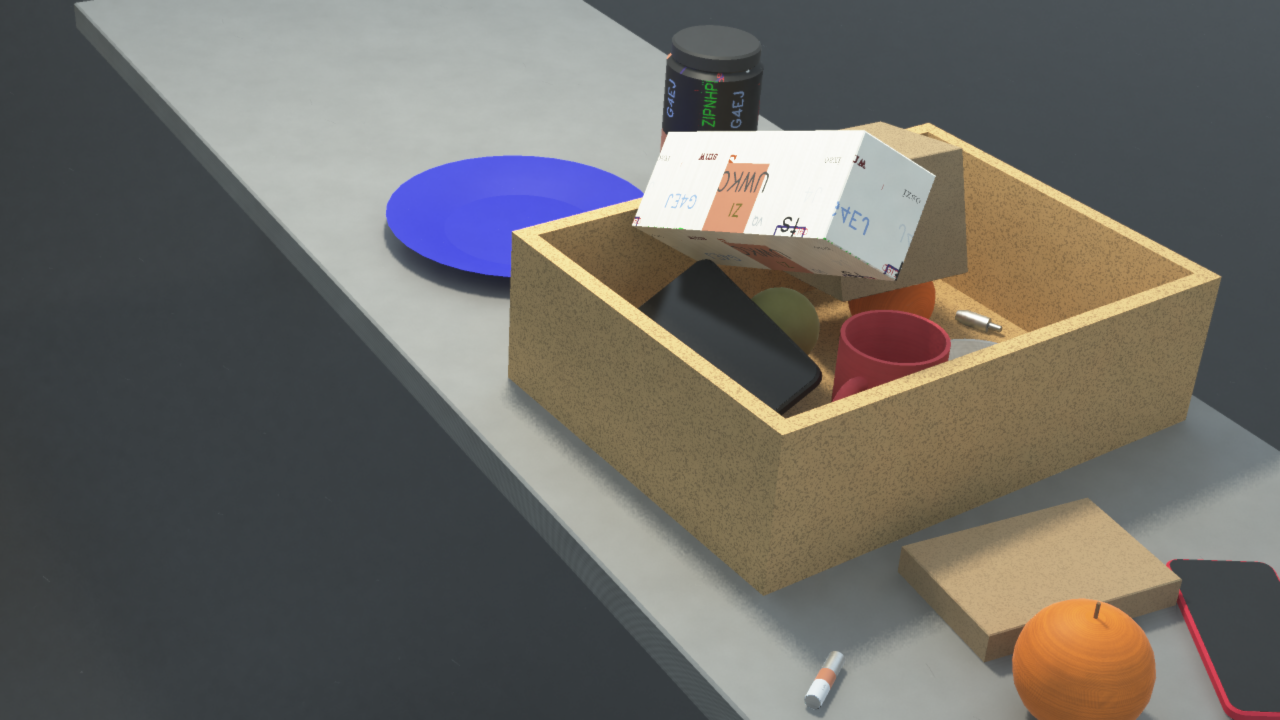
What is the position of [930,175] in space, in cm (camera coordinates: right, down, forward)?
(18.6, -11.8, 117.9)

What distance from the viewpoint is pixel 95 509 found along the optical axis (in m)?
2.265

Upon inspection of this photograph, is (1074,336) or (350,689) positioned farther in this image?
(350,689)

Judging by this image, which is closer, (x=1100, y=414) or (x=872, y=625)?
(x=872, y=625)

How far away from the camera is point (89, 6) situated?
193.8 cm

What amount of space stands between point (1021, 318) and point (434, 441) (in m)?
1.148

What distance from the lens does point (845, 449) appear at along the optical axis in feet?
3.706

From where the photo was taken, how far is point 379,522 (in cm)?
227.7

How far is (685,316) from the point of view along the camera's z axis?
130.3 centimetres

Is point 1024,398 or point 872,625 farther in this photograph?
point 1024,398

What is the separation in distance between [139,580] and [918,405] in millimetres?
1275

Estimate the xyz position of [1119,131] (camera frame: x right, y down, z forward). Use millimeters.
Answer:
(903, -430, 3469)

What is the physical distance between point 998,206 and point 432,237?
45.7 centimetres

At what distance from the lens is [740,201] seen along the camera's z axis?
1222 mm

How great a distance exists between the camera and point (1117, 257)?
1.354 m

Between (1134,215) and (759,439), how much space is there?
7.260 ft

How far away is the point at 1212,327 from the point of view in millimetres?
2833
